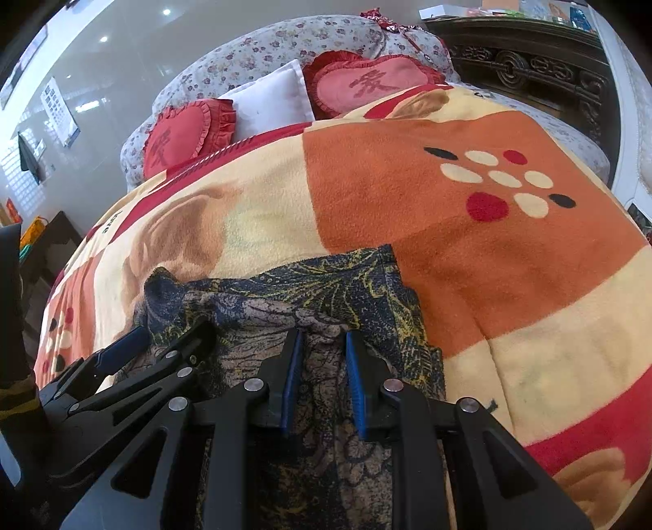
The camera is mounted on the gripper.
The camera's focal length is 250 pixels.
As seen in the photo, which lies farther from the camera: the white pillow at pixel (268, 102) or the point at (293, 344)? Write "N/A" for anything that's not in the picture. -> white pillow at pixel (268, 102)
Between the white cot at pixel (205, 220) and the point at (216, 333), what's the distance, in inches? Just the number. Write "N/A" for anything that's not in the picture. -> N/A
